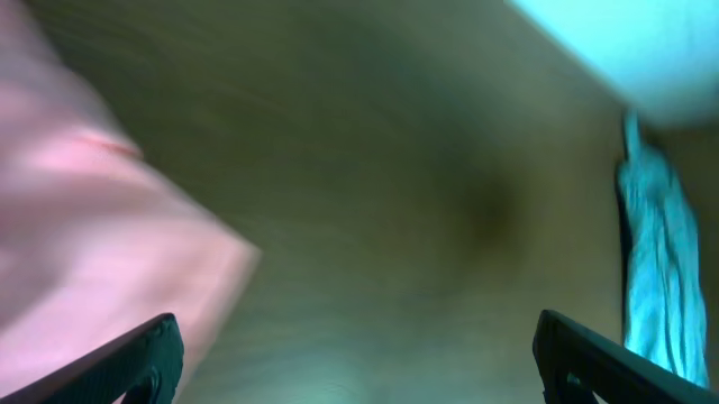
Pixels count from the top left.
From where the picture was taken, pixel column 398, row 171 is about 306 millimeters away.
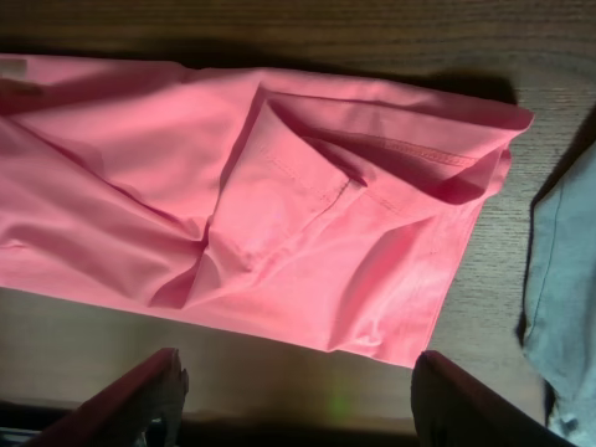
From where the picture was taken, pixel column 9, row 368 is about 377 millimeters away.
